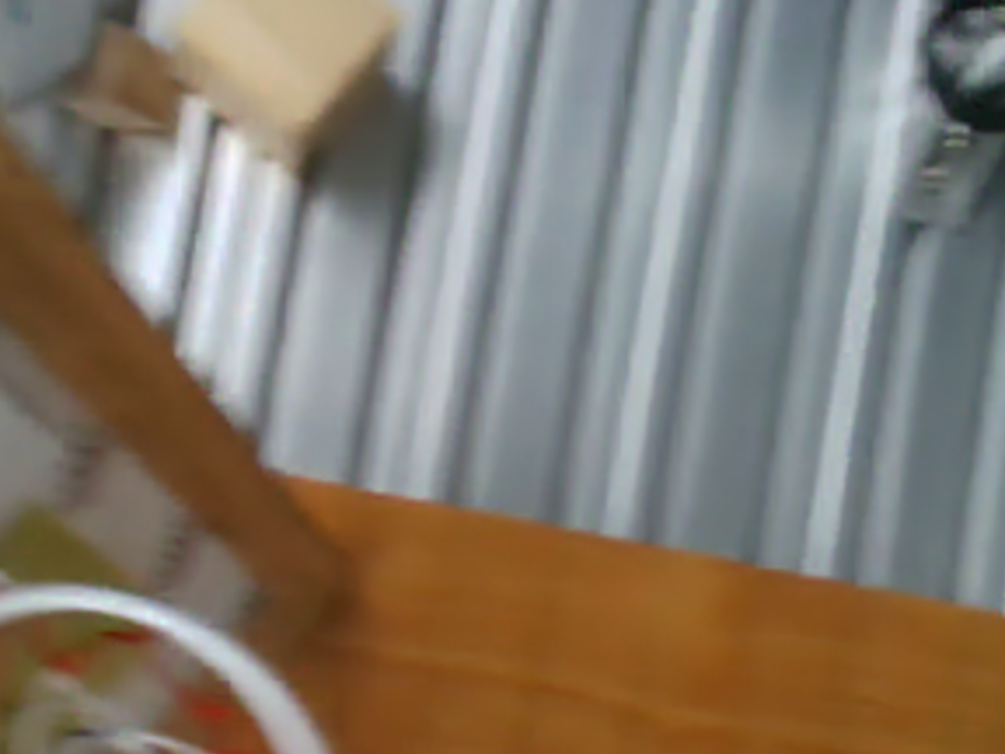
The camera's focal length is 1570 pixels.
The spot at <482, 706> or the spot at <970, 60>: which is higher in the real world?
The spot at <970, 60>.

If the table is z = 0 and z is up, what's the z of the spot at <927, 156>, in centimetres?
About 1.8 cm.

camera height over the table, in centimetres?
About 59.1 cm.

